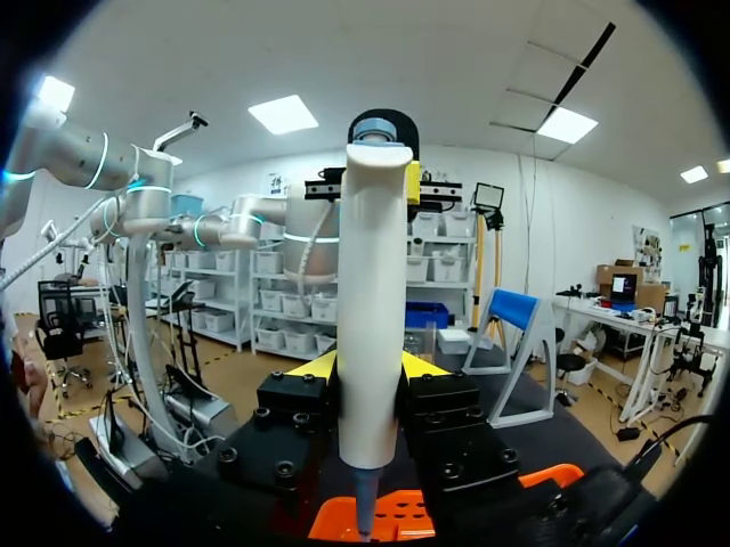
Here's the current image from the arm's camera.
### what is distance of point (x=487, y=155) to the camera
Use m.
2.580 m

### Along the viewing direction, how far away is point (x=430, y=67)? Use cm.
137.1 cm

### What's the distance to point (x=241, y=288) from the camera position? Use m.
2.754 m

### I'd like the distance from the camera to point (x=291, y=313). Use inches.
91.7 in

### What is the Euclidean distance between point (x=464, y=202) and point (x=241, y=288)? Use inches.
116.2 in

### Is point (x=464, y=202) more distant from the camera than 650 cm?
No

